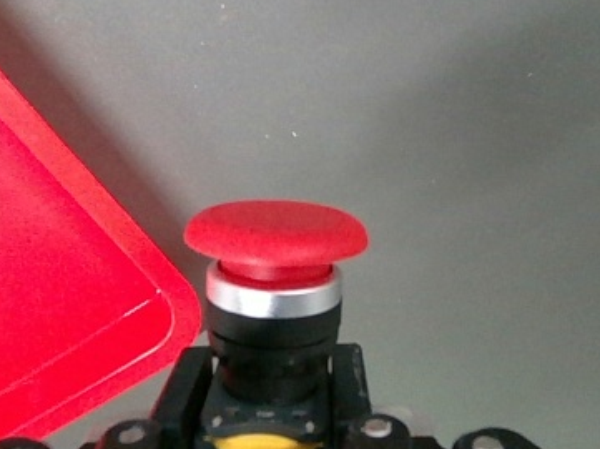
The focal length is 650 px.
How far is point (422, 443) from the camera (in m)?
0.122
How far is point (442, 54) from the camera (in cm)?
23.6
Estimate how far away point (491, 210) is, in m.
0.257
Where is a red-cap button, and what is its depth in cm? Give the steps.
Pixel: (261, 241)
Edge pixels: (186, 242), (366, 242)
Span in the image = 366 - 186 = 180 px
True span ~ 3.7 cm
Distance = focal length * true span / span in the image = 650 * 3.7 / 180 = 13.4 cm
